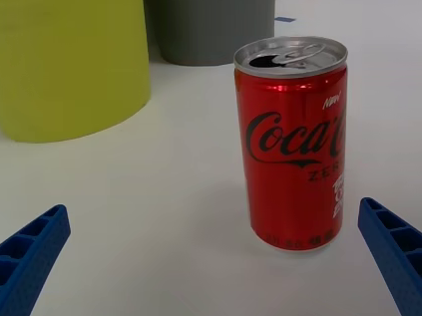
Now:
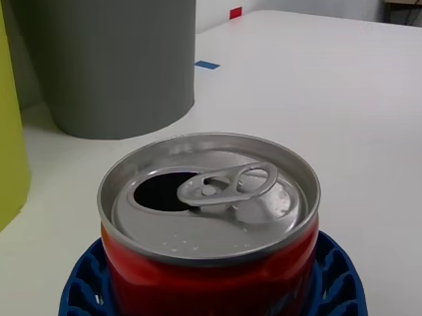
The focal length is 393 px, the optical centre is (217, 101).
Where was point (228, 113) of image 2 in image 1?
hidden
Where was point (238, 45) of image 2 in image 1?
[313, 5]
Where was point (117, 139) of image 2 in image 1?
[213, 66]
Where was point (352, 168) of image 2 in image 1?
[411, 80]
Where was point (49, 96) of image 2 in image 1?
[162, 33]
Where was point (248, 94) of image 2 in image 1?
[322, 37]
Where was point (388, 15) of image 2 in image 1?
out of view
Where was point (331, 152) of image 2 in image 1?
[393, 70]
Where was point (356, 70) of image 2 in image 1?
out of view
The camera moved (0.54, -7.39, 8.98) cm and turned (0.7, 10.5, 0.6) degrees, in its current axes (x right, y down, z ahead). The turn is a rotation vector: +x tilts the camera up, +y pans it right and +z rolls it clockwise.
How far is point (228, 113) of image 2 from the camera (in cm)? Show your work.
Same point in image 1: hidden, so can't triangulate
Depth ≈ 42.4 cm
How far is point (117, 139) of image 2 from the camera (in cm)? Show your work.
Same point in image 1: (213, 66)
Lens distortion: small
With the camera's turn undone = (213, 66) rotated by (-0.7, -10.5, -0.6) degrees = (140, 71)
Shift in y = 71 - 139 = -68 px
Pixels from centre = 71 - 101 = -30 px
Depth = (focal length · move down - pixels from centre · move ahead) / shift = (393 · (-7.39) - (-30) · 8.98) / (-68) = (-2904.27 - (-269.4)) / (-68) = -2634.87 / (-68) = 38.7 cm
